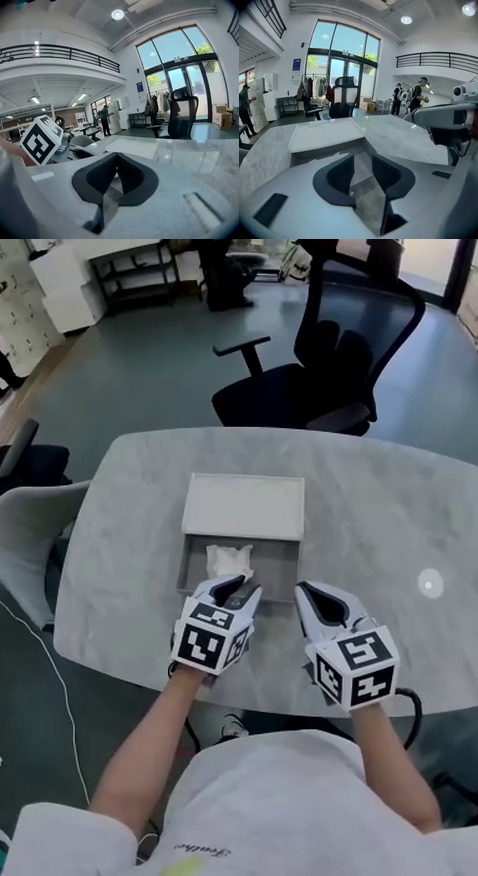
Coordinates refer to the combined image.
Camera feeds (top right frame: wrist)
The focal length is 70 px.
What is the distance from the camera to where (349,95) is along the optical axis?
102.1 centimetres

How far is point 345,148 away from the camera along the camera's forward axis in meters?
0.24

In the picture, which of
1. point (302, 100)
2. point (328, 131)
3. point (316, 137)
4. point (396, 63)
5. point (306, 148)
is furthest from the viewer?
point (396, 63)

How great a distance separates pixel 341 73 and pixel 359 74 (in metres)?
0.94

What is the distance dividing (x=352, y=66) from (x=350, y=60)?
31.7 centimetres

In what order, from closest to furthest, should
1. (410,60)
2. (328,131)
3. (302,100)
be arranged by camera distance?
(328,131)
(302,100)
(410,60)

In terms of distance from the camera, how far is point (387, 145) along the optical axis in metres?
0.30

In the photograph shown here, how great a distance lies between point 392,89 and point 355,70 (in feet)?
8.66

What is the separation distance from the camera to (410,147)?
0.947 feet

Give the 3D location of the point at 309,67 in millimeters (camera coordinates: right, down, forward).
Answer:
(-2029, -2095, 2212)

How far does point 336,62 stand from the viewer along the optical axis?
2.61 metres

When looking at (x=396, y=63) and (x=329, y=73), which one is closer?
(x=329, y=73)

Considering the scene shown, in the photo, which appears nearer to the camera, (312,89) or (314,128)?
(314,128)

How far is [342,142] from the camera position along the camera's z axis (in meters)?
0.22

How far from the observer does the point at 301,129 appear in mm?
229

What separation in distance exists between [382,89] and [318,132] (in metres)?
4.21

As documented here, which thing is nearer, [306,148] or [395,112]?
[306,148]

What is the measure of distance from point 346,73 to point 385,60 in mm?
2387

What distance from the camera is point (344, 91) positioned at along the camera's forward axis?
1039mm

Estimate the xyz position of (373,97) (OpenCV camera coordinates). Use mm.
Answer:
(871, -1308, 4063)

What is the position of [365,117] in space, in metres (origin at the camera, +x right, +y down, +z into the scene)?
(0.061, -0.019, 0.633)

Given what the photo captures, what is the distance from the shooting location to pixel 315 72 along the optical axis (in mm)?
2394

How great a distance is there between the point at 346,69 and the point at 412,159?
376.5cm
